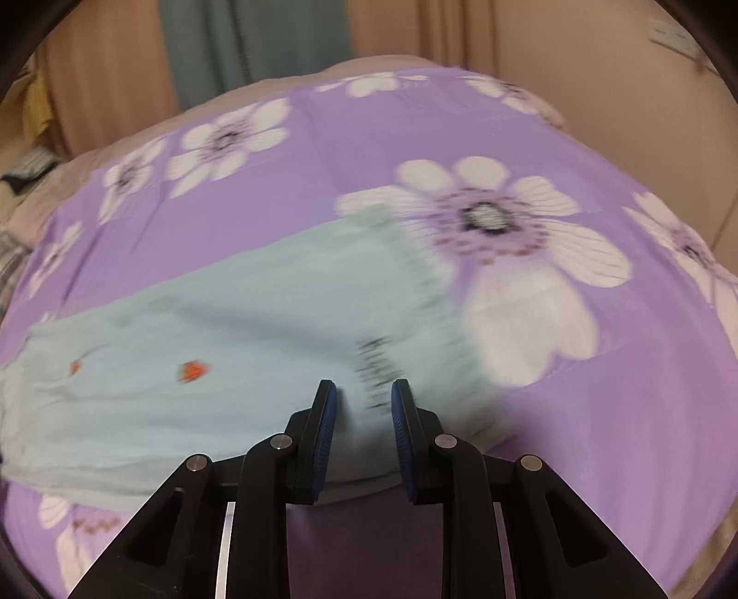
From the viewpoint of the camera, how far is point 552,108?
1.326 feet

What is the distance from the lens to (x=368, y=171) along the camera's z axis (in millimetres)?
270

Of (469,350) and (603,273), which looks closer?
(469,350)

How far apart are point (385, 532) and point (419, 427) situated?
0.049 meters

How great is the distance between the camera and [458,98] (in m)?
0.370

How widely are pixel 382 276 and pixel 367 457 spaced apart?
95 mm

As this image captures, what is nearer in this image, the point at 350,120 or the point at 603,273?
the point at 603,273

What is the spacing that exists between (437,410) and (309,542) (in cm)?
7.8

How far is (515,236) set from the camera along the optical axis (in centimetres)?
18.3

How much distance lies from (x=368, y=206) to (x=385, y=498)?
0.204 meters

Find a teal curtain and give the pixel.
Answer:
(249, 41)

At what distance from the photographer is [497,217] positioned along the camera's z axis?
20.0 cm

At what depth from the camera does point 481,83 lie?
39.5 cm

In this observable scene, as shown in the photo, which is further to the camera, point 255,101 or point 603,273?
point 255,101

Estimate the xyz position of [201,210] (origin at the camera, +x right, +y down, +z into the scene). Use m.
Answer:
(-0.197, -0.125, 0.278)

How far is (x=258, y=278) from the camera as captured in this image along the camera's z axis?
16.7 centimetres

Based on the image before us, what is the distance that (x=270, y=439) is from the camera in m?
0.075

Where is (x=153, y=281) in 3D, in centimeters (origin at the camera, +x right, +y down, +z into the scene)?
(-19.8, -3.2, 20.6)
